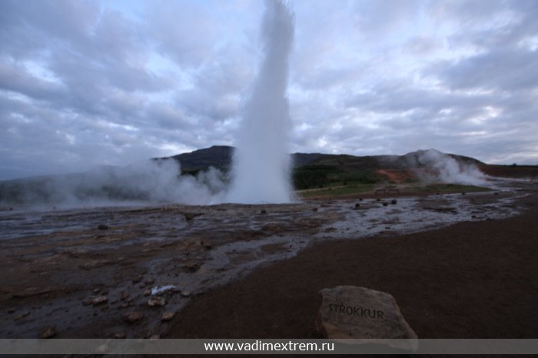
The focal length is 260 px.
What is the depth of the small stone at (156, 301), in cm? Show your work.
Edges: (147, 302), (165, 300)
Physical size ~ 32.1 cm
Apparent size = sqrt((165 - 147)**2 + (302 - 300)**2) = 18 px
Distance = focal length * physical size / apparent size = 260 * 32.1 / 18 = 463.7 cm
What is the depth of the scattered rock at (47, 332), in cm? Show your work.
Edges: (39, 335), (56, 332)
Physical size ~ 24.5 cm
Apparent size = sqrt((56 - 39)**2 + (335 - 332)**2) = 17 px
Distance = focal length * physical size / apparent size = 260 * 24.5 / 17 = 374.7 cm
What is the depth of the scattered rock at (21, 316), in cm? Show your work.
Edges: (13, 319), (30, 312)
Physical size ~ 30.1 cm
Apparent size = sqrt((30 - 13)**2 + (319 - 312)**2) = 18 px
Distance = focal length * physical size / apparent size = 260 * 30.1 / 18 = 434.8 cm
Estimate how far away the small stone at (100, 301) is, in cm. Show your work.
Edges: (91, 302), (107, 297)
Physical size ~ 30.1 cm
Apparent size = sqrt((107 - 91)**2 + (302 - 297)**2) = 17 px
Distance = focal length * physical size / apparent size = 260 * 30.1 / 17 = 460.4 cm
